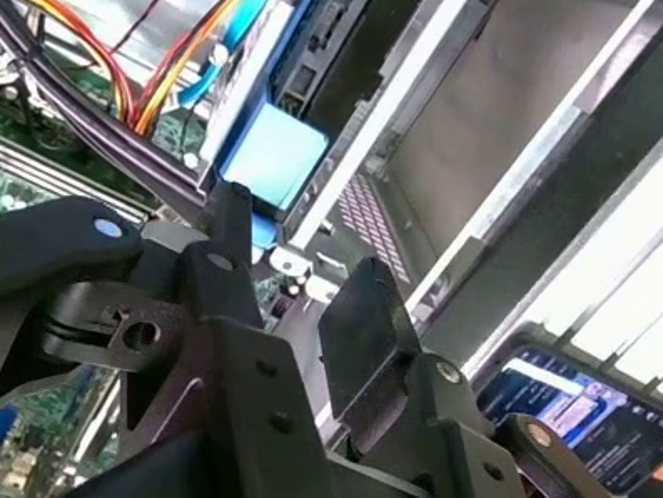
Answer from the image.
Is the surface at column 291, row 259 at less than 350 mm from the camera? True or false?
True

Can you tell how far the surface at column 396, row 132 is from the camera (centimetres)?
~35.8 cm

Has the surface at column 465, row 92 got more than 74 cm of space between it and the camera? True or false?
False

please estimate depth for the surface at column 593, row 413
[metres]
~0.456 m

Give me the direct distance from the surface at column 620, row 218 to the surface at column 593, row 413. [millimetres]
~138 mm

